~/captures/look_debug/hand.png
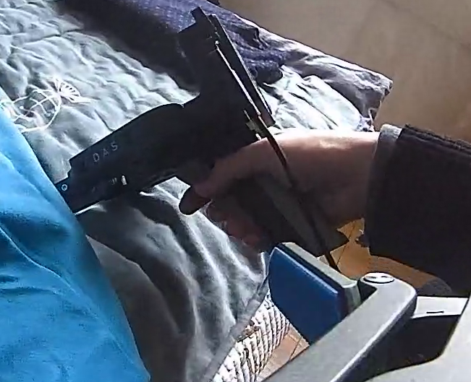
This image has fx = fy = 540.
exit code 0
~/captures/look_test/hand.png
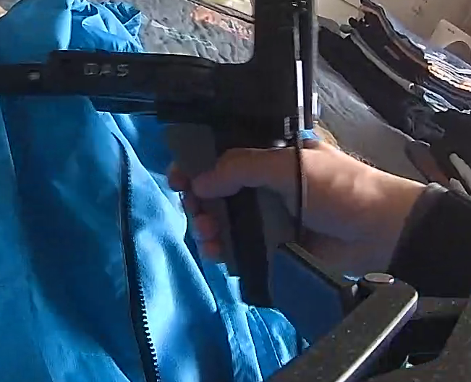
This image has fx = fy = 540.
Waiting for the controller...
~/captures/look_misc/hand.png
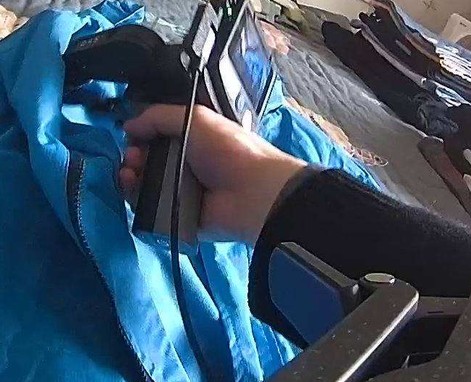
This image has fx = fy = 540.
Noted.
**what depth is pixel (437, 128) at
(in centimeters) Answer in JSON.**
{"estimate_cm": 114.6}

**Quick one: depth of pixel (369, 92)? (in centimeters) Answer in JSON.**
{"estimate_cm": 129.6}

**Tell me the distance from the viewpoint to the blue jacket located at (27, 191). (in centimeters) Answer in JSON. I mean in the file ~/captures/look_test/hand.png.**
{"estimate_cm": 29.6}

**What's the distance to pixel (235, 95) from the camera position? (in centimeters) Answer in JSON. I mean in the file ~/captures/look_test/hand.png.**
{"estimate_cm": 27.4}

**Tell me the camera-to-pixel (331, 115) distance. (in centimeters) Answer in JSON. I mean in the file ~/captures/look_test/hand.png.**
{"estimate_cm": 106.6}

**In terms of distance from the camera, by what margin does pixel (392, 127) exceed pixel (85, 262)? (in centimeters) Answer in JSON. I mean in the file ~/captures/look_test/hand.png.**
{"estimate_cm": 93.9}

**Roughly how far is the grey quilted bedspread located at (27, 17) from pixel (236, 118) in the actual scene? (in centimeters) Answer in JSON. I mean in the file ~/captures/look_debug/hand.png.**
{"estimate_cm": 41.6}

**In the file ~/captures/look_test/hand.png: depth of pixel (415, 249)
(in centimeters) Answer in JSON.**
{"estimate_cm": 27.6}

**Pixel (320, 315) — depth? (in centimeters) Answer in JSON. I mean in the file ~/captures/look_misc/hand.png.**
{"estimate_cm": 11.8}

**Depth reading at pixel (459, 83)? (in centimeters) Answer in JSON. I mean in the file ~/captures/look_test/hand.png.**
{"estimate_cm": 129.5}

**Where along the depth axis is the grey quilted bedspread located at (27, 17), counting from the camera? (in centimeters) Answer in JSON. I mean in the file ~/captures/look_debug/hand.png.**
{"estimate_cm": 61.1}

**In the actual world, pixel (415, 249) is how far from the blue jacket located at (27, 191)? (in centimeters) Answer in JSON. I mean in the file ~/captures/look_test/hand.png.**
{"estimate_cm": 21.7}

